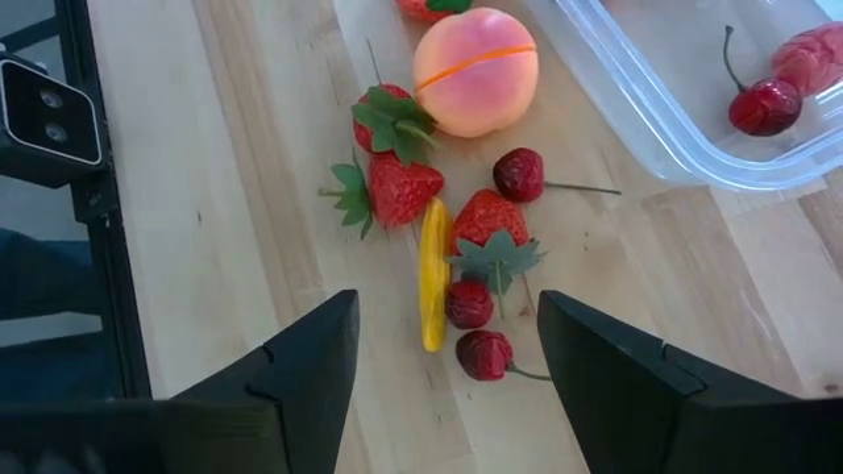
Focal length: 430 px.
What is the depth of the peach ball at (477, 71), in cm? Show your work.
Physical span ≈ 5.1 cm
Edge pixels: (415, 92), (536, 52)
Apparent span = √((536 − 415)² + (92 − 52)²) = 127 px
Depth = focal length × physical span / apparent span = 430 × 5.1 / 127 = 17.3 cm
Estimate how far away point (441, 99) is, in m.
0.172
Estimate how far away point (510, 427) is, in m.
0.181
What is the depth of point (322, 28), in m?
0.225
